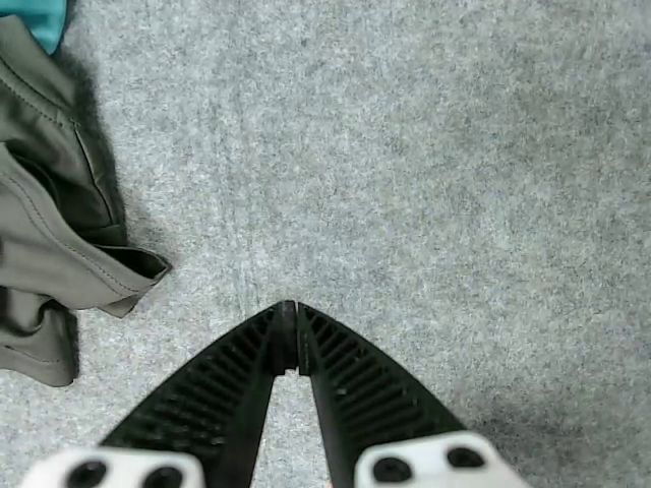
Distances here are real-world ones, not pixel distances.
Any idea how far the spot at 364,324 is from the spot at 255,360? A rough figure will do.
Answer: 153mm
which is deeper the spot at 602,302 or the spot at 255,360
Answer: the spot at 602,302
does the spot at 265,443 exceed 400mm in distance from the camera
(yes/no)
Answer: no
Say the depth of the spot at 438,248. A rough figure will do.
Answer: 244mm
Depth to the spot at 421,200, please. A rough figure will do.
Answer: 242mm
I need the actual distance from the spot at 602,302 to the spot at 438,248, not the on-screen one. A rough figure will do.
Answer: 86mm
